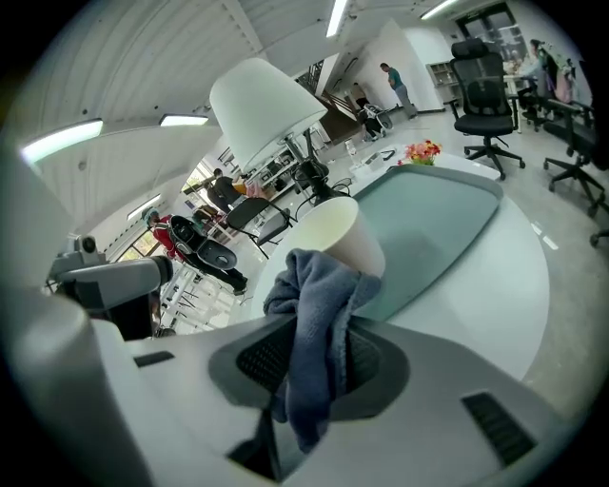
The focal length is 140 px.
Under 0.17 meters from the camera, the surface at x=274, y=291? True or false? true
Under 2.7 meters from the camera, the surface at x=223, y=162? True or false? false
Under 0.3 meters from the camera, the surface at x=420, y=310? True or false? true
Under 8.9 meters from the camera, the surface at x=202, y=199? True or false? true
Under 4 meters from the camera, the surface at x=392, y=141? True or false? true
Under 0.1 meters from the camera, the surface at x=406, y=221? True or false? false
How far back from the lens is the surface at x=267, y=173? The surface at x=267, y=173 sits about 3.52 meters away.
